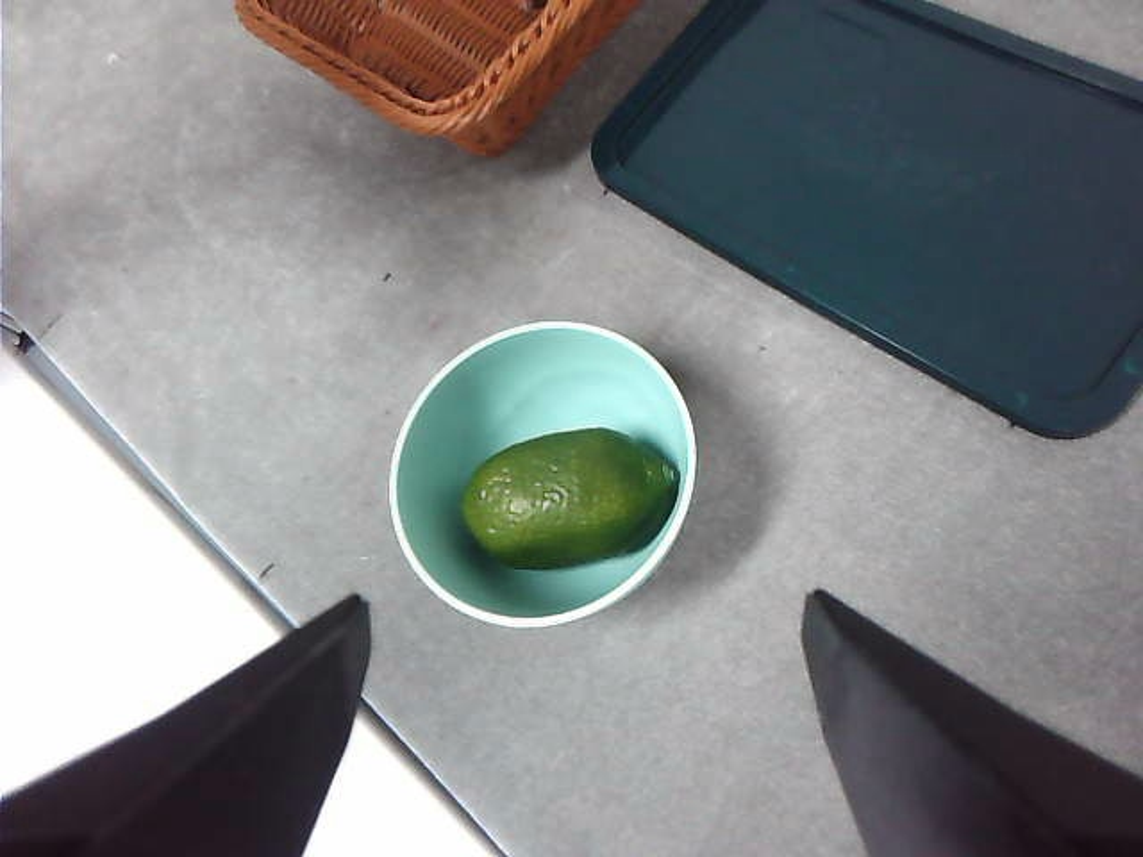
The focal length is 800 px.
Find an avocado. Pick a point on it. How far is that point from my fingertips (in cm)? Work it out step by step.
Where the fingertips would meet: pixel (592, 619), depth ≈ 12.3 cm
Avocado: pixel (568, 499), depth ≈ 29.9 cm
Forward = object depth − fingertip depth = 29.9 − 12.3 = 17.6 cm
Right of the fingertips ≈ -0.7 cm
Down from the fingertips ≈ -0.2 cm
Straight-line distance = √(forward² + right² + down²) = √(17.6² + (-0.7)² + (-0.2)²) = 17.6 cm
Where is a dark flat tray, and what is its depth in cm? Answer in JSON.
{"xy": [893, 179], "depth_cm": 36.7}
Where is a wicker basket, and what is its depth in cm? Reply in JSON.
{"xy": [449, 61], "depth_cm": 45.6}
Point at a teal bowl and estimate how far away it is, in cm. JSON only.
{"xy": [431, 416], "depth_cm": 32.4}
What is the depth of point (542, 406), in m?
0.35
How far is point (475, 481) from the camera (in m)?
0.32
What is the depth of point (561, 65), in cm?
41.8
